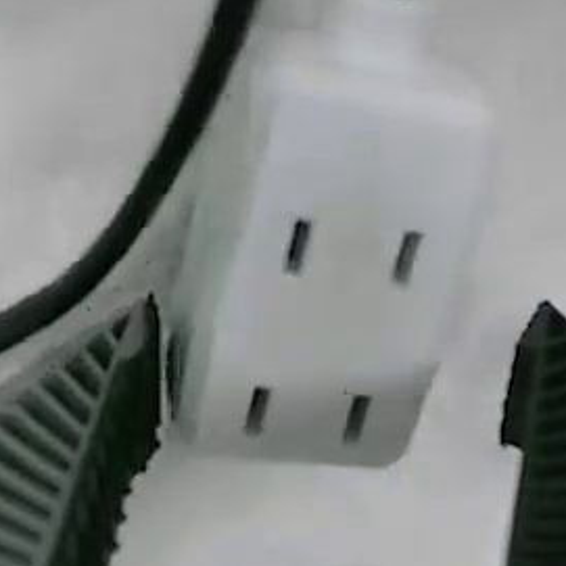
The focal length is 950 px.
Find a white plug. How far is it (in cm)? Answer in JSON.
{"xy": [345, 159], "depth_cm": 10.8}
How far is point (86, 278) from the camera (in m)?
0.121
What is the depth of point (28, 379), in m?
0.110
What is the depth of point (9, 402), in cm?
10.5
